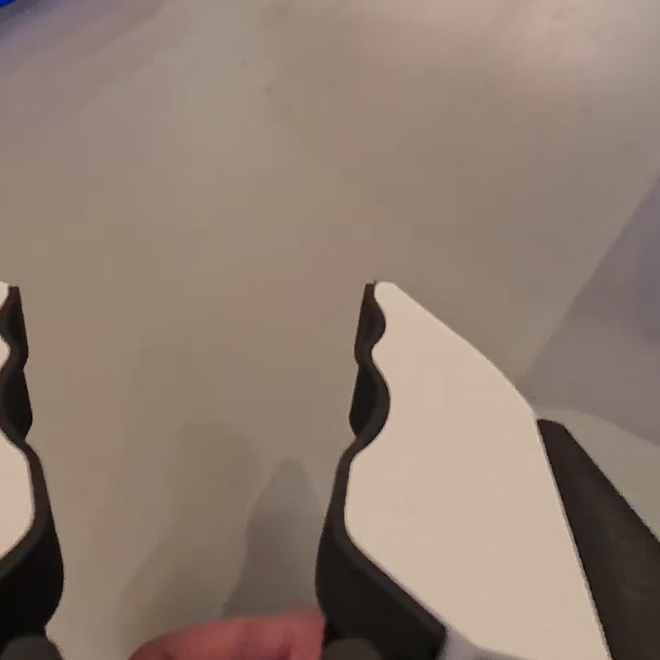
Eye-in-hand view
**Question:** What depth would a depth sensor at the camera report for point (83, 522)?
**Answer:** 16.7 centimetres.

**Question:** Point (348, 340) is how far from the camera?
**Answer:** 21.3 centimetres.

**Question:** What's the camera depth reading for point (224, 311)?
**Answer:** 22.0 centimetres.

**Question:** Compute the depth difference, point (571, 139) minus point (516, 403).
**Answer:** 18.5 centimetres.

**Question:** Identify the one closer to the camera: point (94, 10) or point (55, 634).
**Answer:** Point (55, 634).

